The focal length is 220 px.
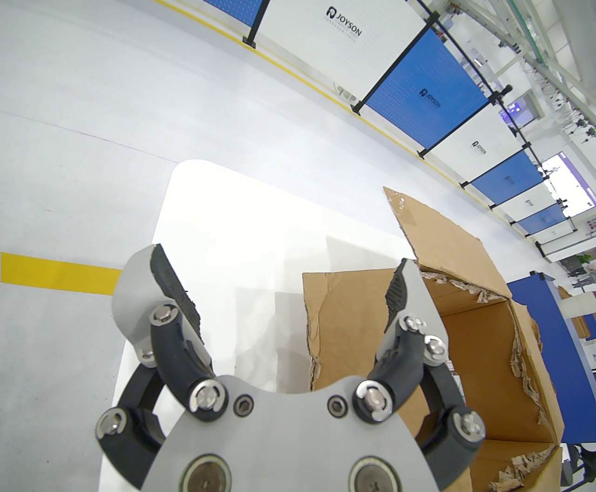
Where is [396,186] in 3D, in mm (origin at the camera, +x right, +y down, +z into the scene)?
(1149, -695, 2371)

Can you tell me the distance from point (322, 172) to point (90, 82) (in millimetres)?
1479

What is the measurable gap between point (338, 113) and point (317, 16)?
0.867 m

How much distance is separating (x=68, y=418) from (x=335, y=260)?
34.68 inches

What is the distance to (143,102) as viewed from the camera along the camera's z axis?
1144 mm

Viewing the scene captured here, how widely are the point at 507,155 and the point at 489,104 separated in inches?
42.55

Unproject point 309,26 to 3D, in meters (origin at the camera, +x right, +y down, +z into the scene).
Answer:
(0.186, -2.130, 1.989)

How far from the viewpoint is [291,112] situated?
6.243ft

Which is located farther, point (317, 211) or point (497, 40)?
point (497, 40)

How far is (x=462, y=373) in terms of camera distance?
422 millimetres

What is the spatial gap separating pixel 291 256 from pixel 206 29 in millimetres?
2507

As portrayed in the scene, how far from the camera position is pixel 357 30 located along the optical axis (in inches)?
80.32

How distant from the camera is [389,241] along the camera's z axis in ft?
1.801

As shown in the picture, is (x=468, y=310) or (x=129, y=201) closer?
(x=468, y=310)

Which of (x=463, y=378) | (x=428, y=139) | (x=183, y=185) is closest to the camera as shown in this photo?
(x=183, y=185)

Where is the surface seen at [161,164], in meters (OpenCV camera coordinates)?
(-0.620, -0.419, 1.056)

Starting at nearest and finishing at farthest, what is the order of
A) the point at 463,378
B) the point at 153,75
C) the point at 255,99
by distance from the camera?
the point at 463,378 → the point at 153,75 → the point at 255,99

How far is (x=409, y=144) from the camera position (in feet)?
10.428

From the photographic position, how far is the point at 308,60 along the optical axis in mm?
2249

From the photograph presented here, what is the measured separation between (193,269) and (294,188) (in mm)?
1307

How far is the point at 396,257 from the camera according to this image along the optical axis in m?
0.534

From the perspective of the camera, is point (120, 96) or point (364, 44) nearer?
point (120, 96)

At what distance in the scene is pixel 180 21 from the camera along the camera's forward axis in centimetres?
165.1
